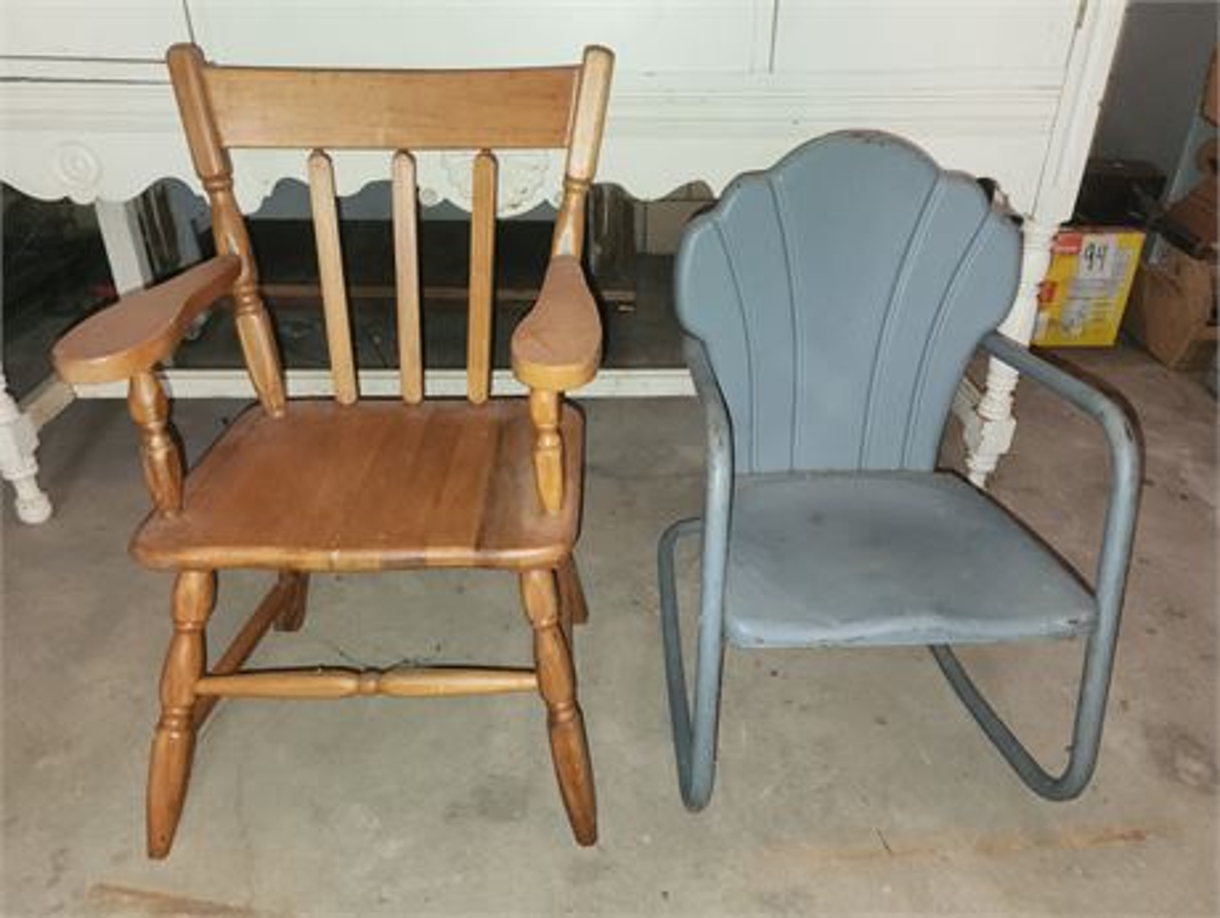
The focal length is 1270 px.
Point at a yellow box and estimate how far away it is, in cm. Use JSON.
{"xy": [1086, 287], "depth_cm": 178.2}
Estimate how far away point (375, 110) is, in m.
0.978
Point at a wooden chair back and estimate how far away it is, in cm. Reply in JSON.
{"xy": [401, 136], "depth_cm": 98.7}
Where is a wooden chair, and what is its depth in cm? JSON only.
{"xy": [364, 444], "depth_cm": 100.2}
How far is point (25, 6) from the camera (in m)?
1.080
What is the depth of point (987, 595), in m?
0.911
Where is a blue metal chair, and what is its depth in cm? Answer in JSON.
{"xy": [860, 441], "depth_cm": 106.9}
